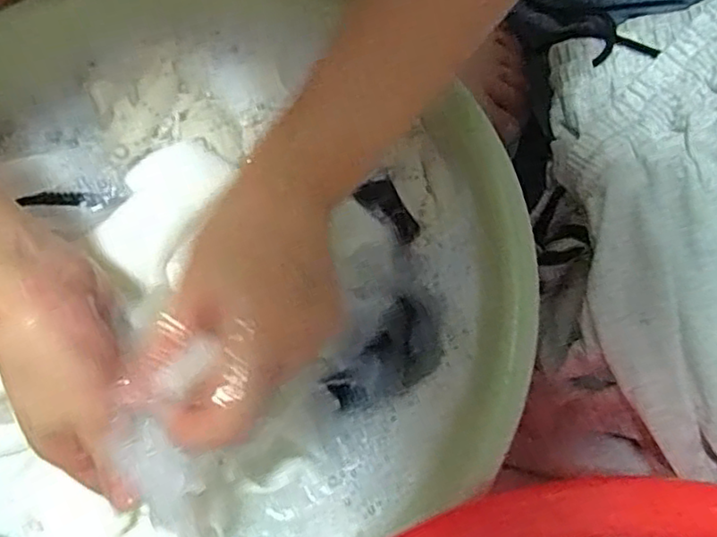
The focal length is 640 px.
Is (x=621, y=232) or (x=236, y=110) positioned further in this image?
(x=236, y=110)

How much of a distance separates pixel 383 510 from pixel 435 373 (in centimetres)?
8.1

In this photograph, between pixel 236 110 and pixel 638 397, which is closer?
pixel 638 397

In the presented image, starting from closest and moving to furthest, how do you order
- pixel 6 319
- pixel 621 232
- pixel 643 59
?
pixel 6 319 → pixel 621 232 → pixel 643 59

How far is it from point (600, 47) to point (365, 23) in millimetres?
195

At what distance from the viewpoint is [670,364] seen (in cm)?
34.9

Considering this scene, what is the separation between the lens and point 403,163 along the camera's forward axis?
1.289 feet

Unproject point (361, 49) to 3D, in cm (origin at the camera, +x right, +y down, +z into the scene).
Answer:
(0.2, -10.3, 30.0)

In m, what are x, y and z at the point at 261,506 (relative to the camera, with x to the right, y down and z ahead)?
(-0.051, 0.130, 0.369)

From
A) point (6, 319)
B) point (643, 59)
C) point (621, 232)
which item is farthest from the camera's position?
point (643, 59)

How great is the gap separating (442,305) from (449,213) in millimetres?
56

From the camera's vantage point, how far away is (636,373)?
1.166 ft

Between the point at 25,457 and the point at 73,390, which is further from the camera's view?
the point at 25,457

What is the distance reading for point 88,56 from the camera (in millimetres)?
424

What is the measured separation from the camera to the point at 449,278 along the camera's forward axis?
15.29 inches

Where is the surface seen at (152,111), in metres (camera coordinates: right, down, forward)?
(-0.126, -0.098, 0.412)

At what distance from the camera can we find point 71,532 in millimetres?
372

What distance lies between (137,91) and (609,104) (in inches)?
11.76

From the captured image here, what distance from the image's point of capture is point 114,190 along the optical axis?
411 millimetres

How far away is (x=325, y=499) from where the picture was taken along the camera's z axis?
372 mm

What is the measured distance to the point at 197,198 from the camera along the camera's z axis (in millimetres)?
390

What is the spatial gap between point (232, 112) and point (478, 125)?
0.156m

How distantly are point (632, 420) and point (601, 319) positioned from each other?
0.247ft
